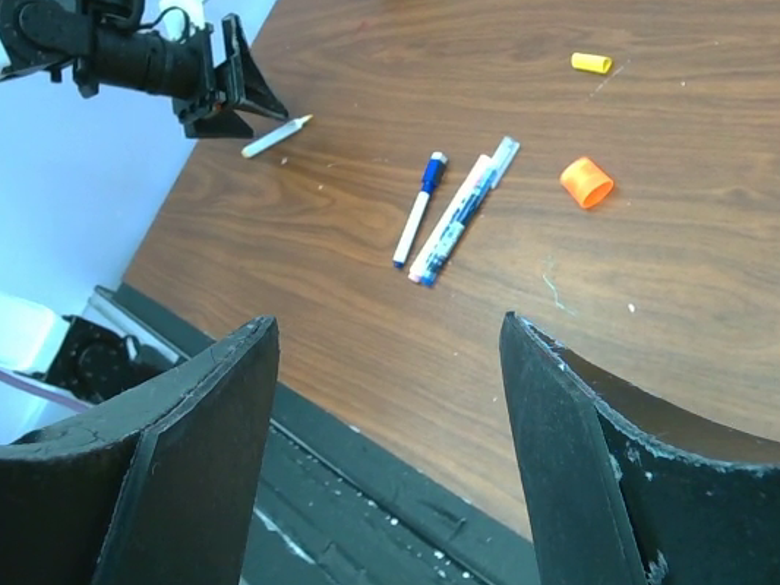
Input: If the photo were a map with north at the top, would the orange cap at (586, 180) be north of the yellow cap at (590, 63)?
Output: no
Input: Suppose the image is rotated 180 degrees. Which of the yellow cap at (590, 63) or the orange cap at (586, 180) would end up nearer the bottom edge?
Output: the yellow cap
